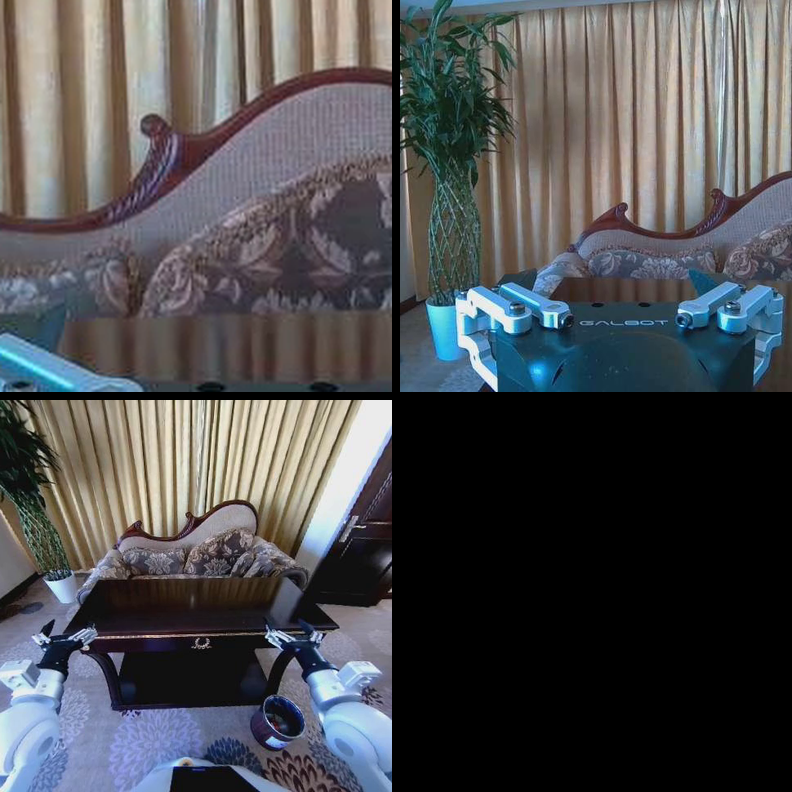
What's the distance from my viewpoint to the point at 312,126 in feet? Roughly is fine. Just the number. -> 6
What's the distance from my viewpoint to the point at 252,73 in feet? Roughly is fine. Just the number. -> 8
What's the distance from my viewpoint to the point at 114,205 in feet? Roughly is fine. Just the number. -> 7
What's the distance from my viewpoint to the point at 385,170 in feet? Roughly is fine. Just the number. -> 6
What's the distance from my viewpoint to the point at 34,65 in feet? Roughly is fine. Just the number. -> 8
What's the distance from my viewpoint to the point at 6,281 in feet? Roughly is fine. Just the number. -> 6
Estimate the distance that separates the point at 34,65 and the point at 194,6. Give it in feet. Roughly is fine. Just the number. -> 2
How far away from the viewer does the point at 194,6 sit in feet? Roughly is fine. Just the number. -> 8
